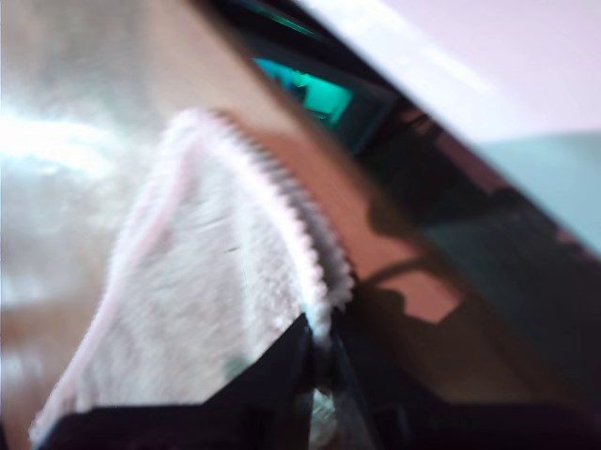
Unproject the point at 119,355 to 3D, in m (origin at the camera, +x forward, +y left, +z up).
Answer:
(0.222, 0.097, -0.065)

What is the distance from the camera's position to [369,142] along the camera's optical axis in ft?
0.455

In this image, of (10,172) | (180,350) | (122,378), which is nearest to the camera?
(180,350)

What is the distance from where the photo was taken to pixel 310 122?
15.4 centimetres

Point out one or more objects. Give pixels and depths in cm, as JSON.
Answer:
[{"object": "tea towel", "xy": [207, 281], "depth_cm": 17.7}]

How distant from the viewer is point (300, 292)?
0.139 metres

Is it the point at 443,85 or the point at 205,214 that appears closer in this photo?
the point at 443,85

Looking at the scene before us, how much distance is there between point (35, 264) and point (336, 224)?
0.289 m

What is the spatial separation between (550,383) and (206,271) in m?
0.127

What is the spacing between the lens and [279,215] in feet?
0.463

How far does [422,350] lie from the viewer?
129mm

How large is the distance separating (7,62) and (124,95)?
189mm

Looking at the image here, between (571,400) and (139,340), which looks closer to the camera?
(571,400)

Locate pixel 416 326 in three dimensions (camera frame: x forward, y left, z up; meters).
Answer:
(0.130, -0.033, -0.030)

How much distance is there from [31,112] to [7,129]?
5.7 cm

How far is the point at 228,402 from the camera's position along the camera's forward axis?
3.13 inches

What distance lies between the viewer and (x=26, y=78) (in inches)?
12.48

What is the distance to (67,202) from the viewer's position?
28.6 cm
